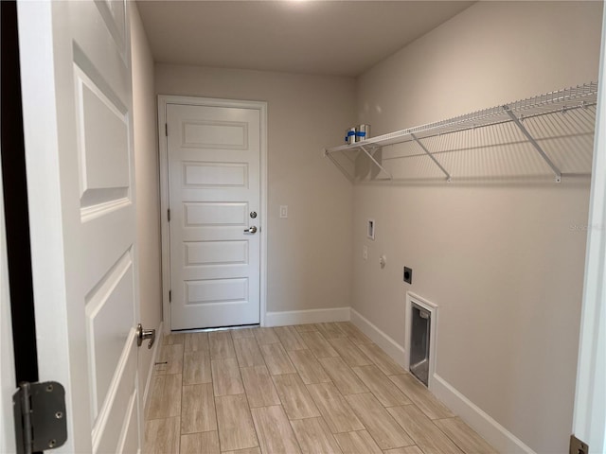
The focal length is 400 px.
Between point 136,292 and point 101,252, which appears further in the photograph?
point 136,292

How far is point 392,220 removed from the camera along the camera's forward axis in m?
3.22

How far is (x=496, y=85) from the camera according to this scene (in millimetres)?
2117

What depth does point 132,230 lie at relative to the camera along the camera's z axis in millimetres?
1113

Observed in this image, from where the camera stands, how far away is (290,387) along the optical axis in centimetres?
278

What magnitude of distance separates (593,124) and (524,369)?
118cm

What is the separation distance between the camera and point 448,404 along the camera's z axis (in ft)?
8.32

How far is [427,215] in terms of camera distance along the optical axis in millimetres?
2734

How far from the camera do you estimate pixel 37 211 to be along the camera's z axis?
1.52ft

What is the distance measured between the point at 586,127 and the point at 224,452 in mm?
2284

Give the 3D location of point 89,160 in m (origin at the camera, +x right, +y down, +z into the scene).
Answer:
(-0.34, -0.11, 0.65)

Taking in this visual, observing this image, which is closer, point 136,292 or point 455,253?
point 136,292

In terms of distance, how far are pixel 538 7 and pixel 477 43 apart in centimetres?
40

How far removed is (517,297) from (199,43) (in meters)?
2.71

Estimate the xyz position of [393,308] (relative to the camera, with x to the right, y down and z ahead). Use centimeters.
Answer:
(73, 66, 325)

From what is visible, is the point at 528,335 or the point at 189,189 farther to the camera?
the point at 189,189

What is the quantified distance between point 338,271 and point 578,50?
2.82 m

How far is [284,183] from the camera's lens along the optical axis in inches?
152

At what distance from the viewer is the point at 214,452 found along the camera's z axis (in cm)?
210

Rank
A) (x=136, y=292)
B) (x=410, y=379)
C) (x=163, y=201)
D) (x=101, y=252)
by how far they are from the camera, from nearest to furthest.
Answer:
1. (x=101, y=252)
2. (x=136, y=292)
3. (x=410, y=379)
4. (x=163, y=201)

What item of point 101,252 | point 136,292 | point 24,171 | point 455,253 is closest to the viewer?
point 24,171

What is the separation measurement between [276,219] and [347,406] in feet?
6.16

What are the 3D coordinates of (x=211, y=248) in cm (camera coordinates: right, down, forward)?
(-86, 20, 379)
